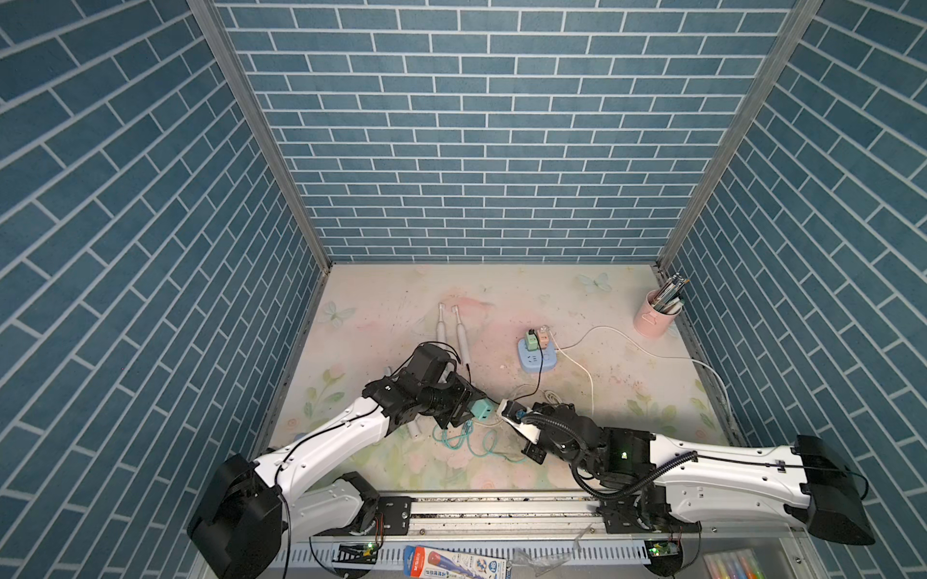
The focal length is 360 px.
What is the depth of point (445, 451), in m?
0.838
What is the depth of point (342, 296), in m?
1.149
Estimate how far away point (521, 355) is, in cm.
97.6
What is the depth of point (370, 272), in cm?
122.5
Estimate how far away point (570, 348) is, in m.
1.008
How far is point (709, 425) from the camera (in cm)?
88.7
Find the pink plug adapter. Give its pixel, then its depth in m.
(543, 332), 0.961 m
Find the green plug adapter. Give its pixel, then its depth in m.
(531, 344), 0.949 m
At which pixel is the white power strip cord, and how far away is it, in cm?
(640, 343), 103.6 cm
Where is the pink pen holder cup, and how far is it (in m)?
(657, 310), 1.001 m
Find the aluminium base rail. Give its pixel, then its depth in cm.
(532, 530), 74.2 cm
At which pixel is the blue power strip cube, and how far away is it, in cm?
(530, 360), 96.6 cm
